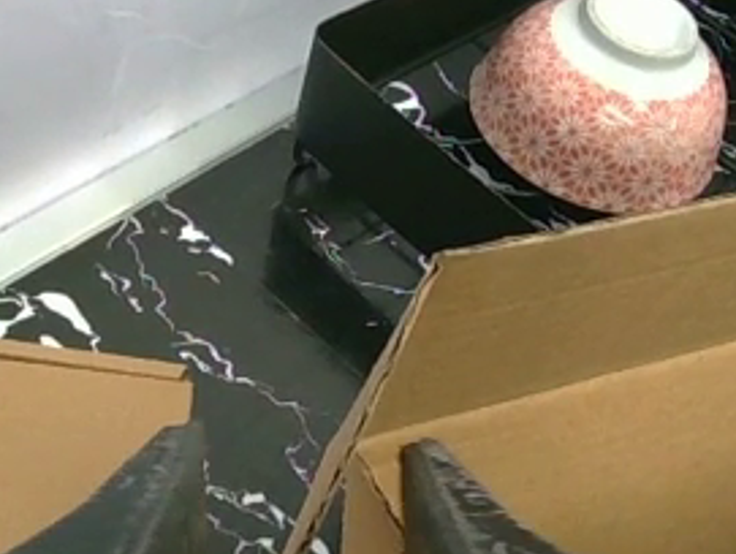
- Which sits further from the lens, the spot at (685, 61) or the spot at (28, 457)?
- the spot at (685, 61)
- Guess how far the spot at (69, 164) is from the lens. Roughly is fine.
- roughly 43 centimetres
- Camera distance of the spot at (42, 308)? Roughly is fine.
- roughly 39 centimetres
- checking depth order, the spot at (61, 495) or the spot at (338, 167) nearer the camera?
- the spot at (61, 495)
